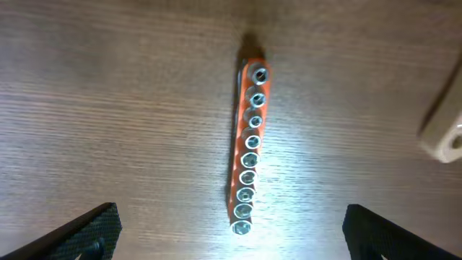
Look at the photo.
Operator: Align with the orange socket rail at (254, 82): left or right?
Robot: Right
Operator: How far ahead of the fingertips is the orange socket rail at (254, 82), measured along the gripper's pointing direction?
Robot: Roughly 5.3 cm
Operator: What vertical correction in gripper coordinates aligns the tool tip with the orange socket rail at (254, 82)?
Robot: 4.2 cm up
